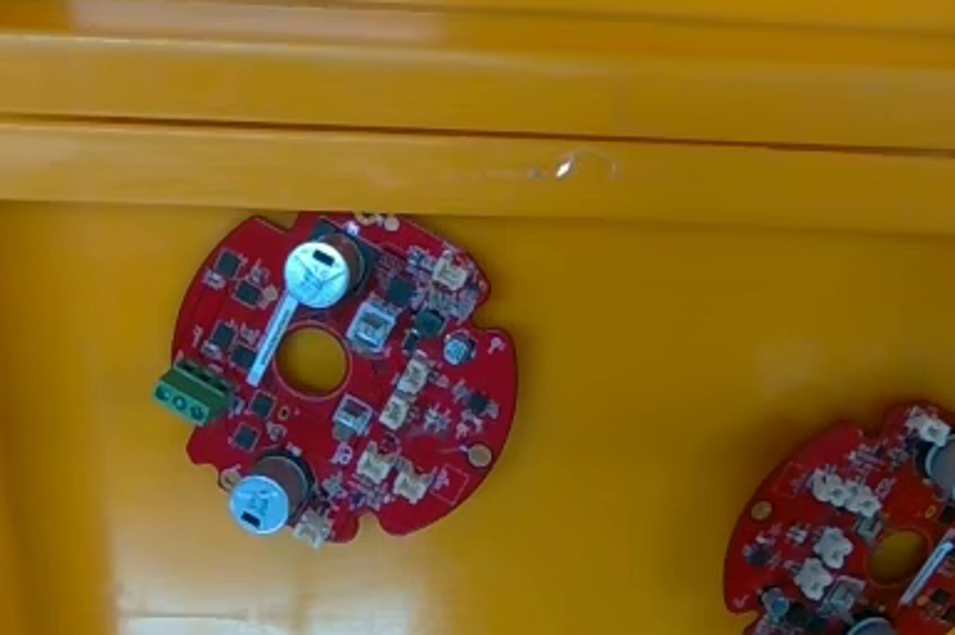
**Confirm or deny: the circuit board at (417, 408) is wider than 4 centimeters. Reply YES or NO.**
YES

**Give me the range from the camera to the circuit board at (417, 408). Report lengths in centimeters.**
about 25.4 centimeters

